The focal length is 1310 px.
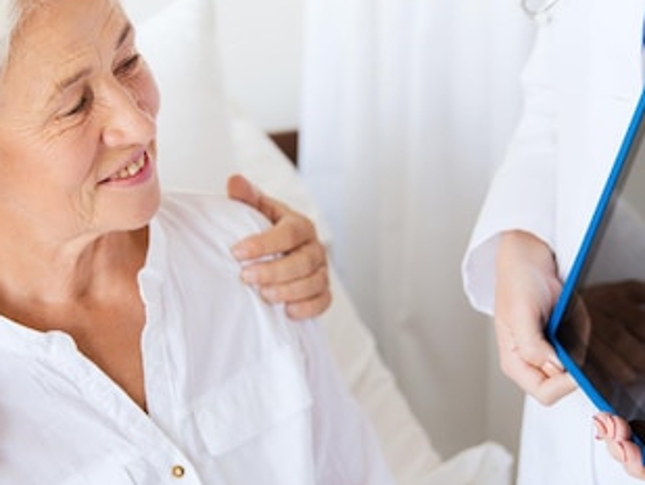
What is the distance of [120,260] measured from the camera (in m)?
1.34

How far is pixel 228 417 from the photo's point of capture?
131 centimetres

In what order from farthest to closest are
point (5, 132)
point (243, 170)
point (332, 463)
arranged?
point (243, 170), point (332, 463), point (5, 132)

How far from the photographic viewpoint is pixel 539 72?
55.5 inches

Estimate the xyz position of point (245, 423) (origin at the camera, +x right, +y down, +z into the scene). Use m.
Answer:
(-0.08, 0.18, 1.32)

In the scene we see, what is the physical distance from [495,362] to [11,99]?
1075 mm

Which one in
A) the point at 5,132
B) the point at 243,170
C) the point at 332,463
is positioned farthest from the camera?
the point at 243,170

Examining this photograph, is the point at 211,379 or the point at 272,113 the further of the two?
the point at 272,113

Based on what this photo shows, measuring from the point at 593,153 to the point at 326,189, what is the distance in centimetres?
82

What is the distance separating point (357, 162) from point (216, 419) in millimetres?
745

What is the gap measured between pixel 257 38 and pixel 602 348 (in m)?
1.03

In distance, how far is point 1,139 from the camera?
1.19 metres

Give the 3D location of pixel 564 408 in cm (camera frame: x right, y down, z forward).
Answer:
(24, 17, 134)

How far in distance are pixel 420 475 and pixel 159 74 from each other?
616mm

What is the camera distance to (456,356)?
82.8 inches

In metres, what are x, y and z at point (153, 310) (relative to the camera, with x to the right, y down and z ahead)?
(-0.17, 0.07, 1.28)

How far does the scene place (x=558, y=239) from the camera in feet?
4.38

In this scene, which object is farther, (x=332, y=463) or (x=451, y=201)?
(x=451, y=201)

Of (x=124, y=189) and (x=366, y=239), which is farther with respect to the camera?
(x=366, y=239)

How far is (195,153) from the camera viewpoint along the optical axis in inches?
64.8

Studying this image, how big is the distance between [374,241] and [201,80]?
481mm

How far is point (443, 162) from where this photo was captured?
199 cm

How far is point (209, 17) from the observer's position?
172 centimetres
